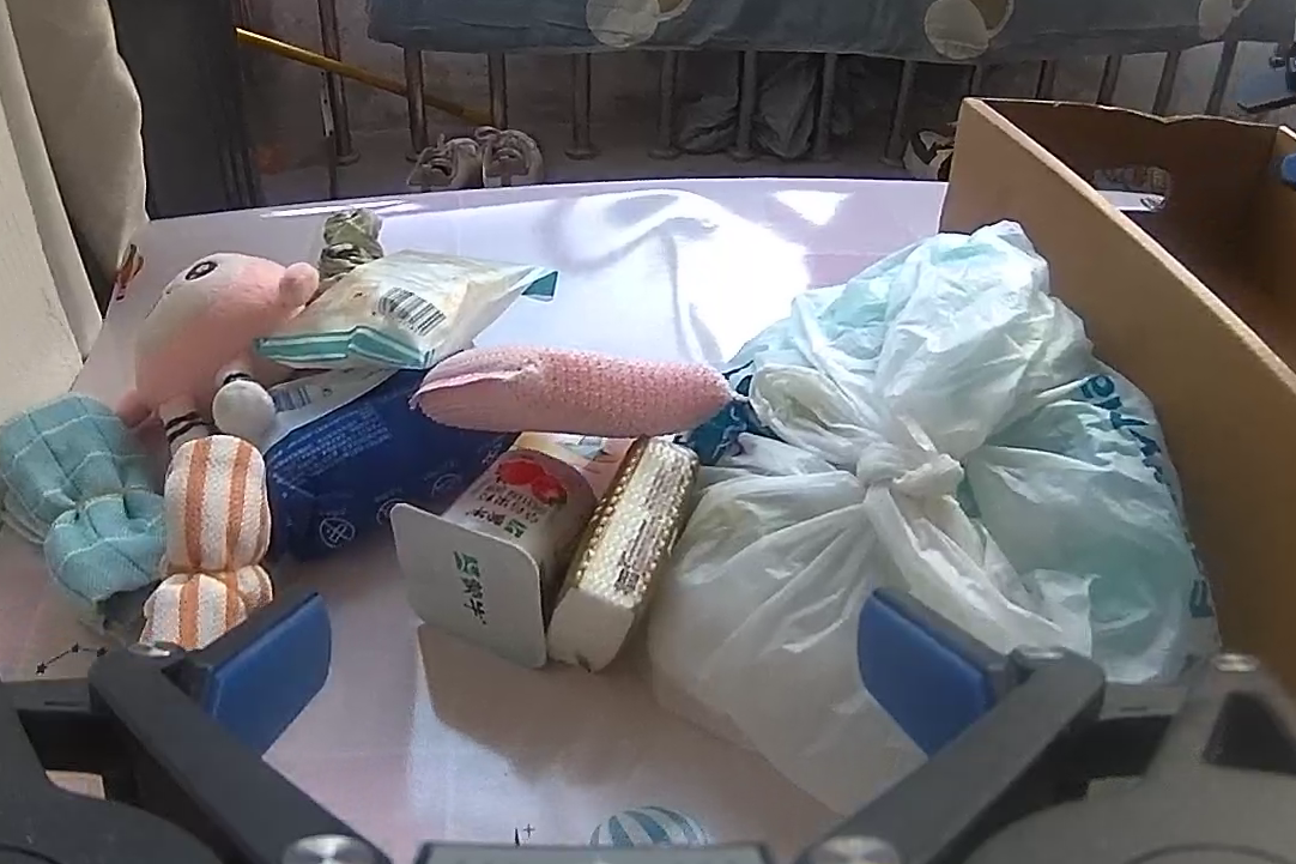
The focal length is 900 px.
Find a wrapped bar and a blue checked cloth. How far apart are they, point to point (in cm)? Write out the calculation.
Wrapped bar: pixel (629, 545), depth ≈ 29.7 cm
Blue checked cloth: pixel (78, 503), depth ≈ 35.0 cm
Offset across the image ≈ 24.3 cm
Depth offset = 35.0 - 29.7 = 5.3 cm
Straight-line distance = √(offset across the image² + depth offset²) = √(24.3² + 5.3²) = 24.9 cm
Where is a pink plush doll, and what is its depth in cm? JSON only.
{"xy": [204, 330], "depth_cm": 38.7}
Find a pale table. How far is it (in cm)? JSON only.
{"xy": [659, 246], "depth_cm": 54.5}
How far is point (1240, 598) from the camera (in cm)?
26.8
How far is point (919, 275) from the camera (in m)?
0.34
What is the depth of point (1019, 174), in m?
0.41
